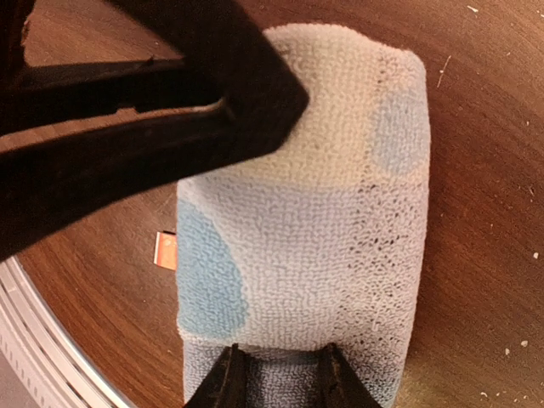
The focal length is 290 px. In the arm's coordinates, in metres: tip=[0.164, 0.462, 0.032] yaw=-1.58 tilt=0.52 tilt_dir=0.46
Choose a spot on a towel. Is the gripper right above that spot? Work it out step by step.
Towel: at (301, 238)
Going straight down, the gripper lands at: (280, 356)
Offset right in the image ≈ 0.012 m
Offset up in the image ≈ 0.044 m
Image right, in the arm's axes = (cos(yaw), sin(yaw)) = (cos(-1.58), sin(-1.58)) = (-0.009, -1.000)
Image up, in the arm's axes = (-sin(yaw), cos(yaw)) = (1.000, -0.009)
Move = offset right * image right + offset up * image up = 0.012 * (-0.009, -1.000) + 0.044 * (1.000, -0.009) = (0.044, -0.012) m
Goal = tip + move = (0.164, 0.462) + (0.044, -0.012) = (0.208, 0.450) m
Length of the move = sqrt(0.044^2 + (-0.012)^2) = 0.046 m
Lined up (within 0.02 m)? 0.046 >= 0.02, so no
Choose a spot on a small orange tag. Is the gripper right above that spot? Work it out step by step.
Small orange tag: at (165, 244)
Going straight down, the gripper lands at: (280, 356)
Offset right in the image ≈ -0.058 m
Offset up in the image ≈ 0.037 m
Image right, in the arm's axes = (cos(yaw), sin(yaw)) = (cos(-1.58), sin(-1.58)) = (-0.009, -1.000)
Image up, in the arm's axes = (-sin(yaw), cos(yaw)) = (1.000, -0.009)
Move = offset right * image right + offset up * image up = -0.058 * (-0.009, -1.000) + 0.037 * (1.000, -0.009) = (0.038, 0.058) m
Goal = tip + move = (0.164, 0.462) + (0.038, 0.058) = (0.202, 0.520) m
Length of the move = sqrt(0.038^2 + 0.058^2) = 0.069 m
Lined up (within 0.02 m)? 0.069 >= 0.02, so no
